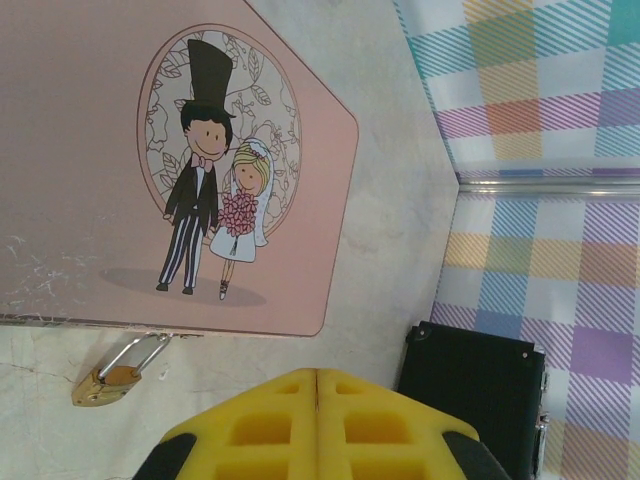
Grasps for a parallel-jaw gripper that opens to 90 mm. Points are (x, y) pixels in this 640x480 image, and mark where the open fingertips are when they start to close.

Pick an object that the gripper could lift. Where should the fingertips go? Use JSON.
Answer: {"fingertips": [[69, 424], [128, 343]]}

